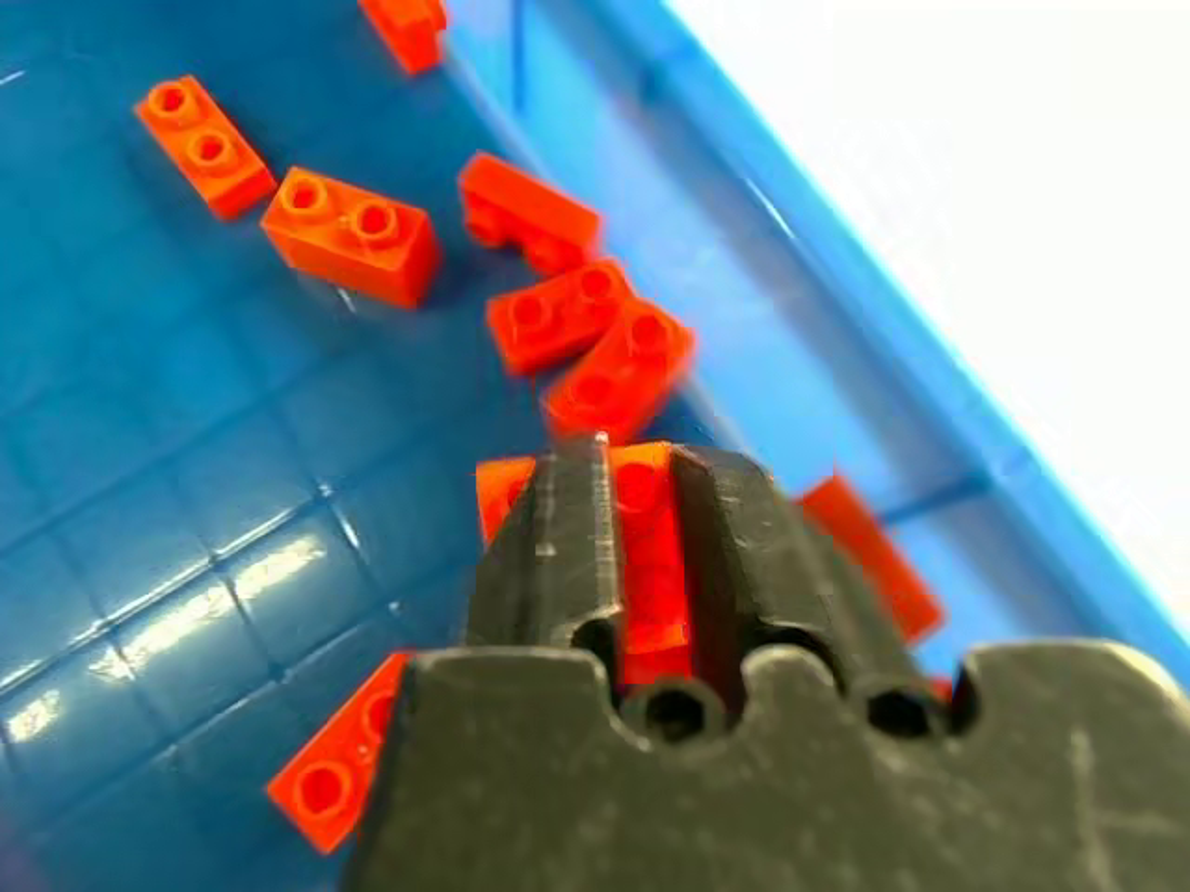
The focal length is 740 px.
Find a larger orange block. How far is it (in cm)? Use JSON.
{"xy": [179, 112], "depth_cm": 16.5}
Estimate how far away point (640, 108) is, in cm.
12.5
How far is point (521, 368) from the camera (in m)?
0.16
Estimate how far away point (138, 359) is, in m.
0.16
